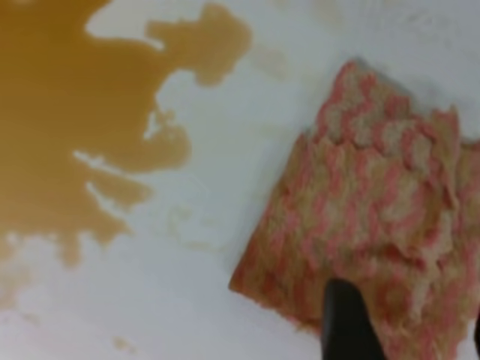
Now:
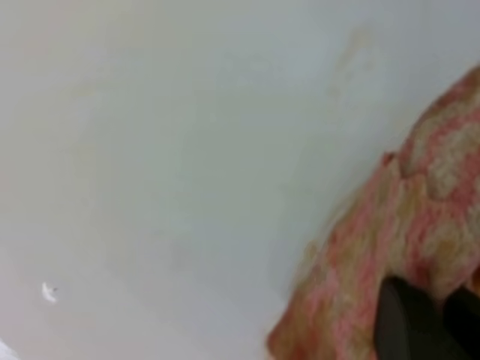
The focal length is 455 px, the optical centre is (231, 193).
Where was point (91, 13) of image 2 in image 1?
out of view
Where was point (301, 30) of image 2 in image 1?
out of view
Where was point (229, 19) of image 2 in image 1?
out of view
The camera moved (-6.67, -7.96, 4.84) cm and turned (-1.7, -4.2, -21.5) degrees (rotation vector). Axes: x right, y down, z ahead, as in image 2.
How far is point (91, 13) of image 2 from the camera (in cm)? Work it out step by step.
In image 1: out of view, so can't triangulate
Depth by eye ≈ 17.9 cm
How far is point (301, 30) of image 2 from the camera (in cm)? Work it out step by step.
In image 1: out of view, so can't triangulate
Depth by eye ≈ 17.3 cm
